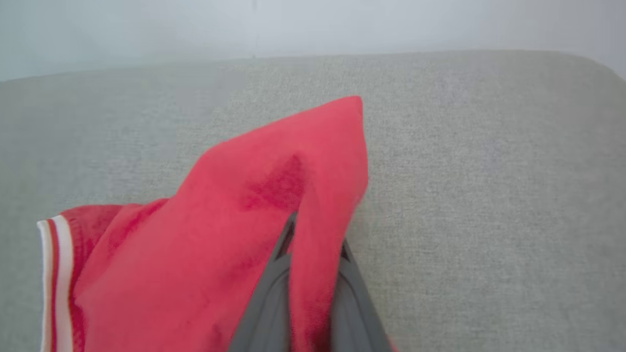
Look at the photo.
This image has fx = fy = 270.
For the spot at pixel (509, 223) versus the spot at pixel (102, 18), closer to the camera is the spot at pixel (509, 223).
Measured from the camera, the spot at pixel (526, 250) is 0.17 m away.
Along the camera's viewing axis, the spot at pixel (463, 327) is 0.14 m out.
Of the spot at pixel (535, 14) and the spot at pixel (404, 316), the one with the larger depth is the spot at pixel (535, 14).
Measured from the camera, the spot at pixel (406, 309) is 0.15 m away.
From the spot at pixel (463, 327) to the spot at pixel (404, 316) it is 0.03 m.
